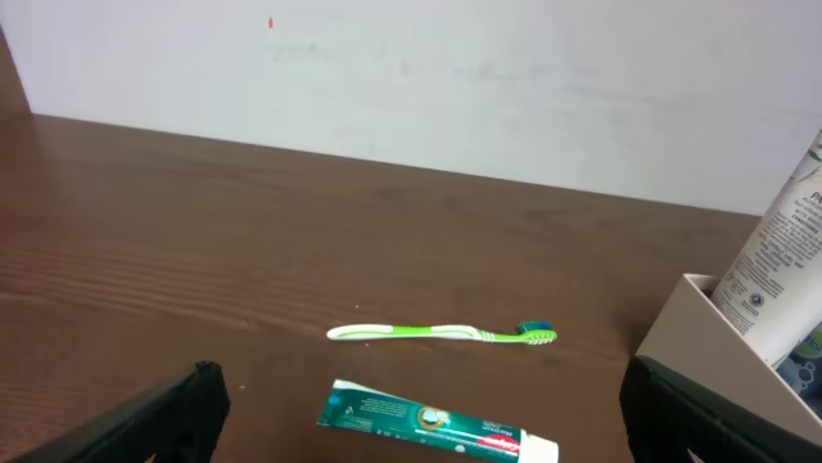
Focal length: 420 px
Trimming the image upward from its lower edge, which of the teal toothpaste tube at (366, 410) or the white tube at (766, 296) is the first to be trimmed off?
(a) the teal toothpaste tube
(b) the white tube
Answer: a
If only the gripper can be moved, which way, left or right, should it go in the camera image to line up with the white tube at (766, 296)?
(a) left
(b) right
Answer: b
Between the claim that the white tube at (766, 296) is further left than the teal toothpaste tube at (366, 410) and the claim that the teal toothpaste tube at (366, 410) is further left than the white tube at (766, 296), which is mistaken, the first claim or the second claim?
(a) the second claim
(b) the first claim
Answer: b
